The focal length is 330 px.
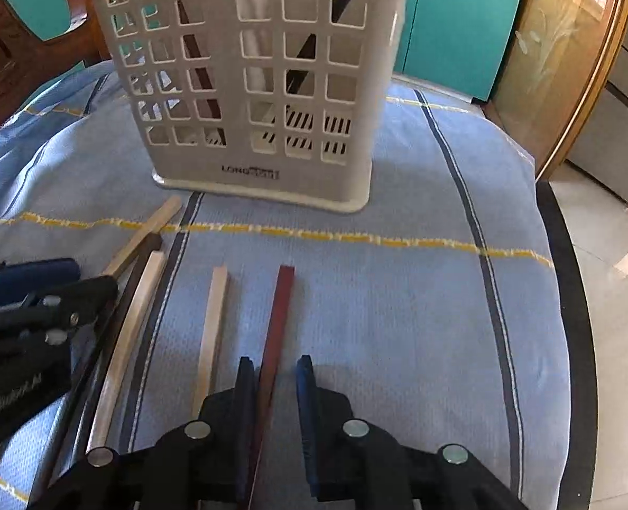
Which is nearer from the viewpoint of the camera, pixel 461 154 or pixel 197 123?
pixel 197 123

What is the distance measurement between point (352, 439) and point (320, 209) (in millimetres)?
126

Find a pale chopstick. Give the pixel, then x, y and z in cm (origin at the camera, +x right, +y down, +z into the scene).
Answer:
[212,324], at (-4.3, 2.9, 13.2)

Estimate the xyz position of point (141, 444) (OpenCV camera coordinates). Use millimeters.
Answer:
(-67, 74, 99)

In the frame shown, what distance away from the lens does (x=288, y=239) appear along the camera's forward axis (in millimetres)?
165

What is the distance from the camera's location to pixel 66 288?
10.4 cm

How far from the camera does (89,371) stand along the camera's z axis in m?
0.11

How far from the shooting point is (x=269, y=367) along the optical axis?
124 mm

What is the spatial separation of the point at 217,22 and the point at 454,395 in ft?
0.60

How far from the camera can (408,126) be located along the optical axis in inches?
9.30

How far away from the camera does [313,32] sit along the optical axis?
0.346 ft

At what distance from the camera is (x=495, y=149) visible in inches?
9.20

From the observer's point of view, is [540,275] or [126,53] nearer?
[126,53]

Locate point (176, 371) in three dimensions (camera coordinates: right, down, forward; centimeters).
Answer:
(-5.6, 4.7, 11.9)

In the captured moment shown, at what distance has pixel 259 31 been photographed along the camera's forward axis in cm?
10.7

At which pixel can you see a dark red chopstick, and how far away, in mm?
(276,313), 139 mm

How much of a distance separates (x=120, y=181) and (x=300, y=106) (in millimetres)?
129

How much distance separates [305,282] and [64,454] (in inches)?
5.45

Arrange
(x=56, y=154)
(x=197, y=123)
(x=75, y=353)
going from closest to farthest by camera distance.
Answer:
(x=75, y=353) < (x=197, y=123) < (x=56, y=154)
